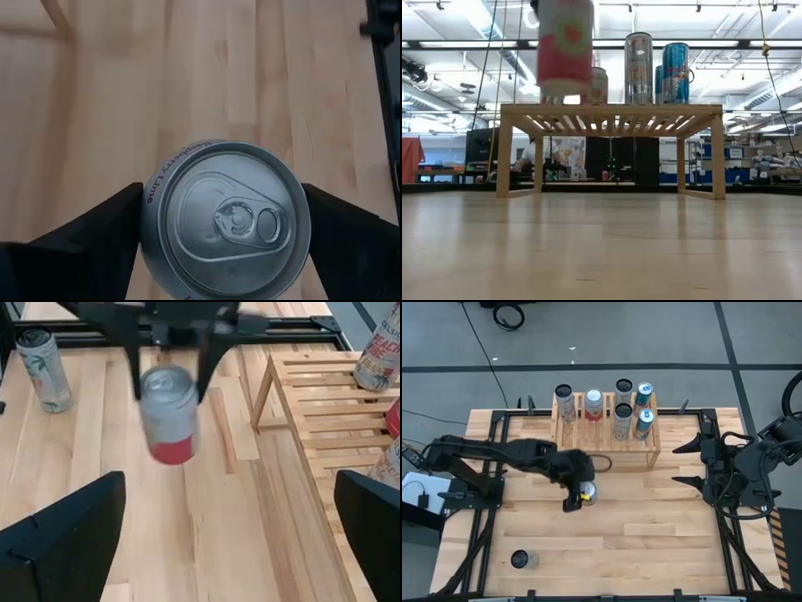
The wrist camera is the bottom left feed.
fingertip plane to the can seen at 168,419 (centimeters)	26
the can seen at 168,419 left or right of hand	left
